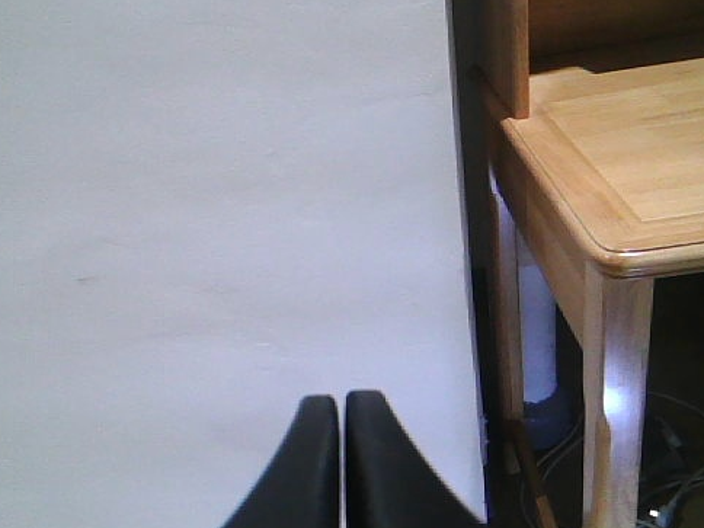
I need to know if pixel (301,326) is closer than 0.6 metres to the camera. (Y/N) N
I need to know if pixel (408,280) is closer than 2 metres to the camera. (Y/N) Y
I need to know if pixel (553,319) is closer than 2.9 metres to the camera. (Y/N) Y
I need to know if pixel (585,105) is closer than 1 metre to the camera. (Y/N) Y
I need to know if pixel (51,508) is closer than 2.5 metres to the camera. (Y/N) Y
